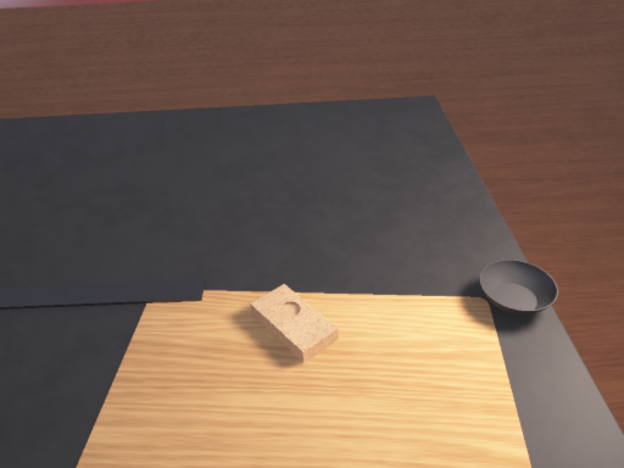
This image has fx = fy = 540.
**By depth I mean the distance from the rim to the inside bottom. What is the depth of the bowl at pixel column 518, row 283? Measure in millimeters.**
24

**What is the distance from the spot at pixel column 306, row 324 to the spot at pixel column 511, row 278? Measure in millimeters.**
267

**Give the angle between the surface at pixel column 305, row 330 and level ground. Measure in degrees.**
0

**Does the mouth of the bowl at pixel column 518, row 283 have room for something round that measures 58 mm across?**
yes

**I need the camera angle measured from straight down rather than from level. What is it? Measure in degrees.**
52

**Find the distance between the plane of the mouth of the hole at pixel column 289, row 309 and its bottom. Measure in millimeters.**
4

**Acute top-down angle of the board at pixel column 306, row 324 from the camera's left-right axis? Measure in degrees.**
50

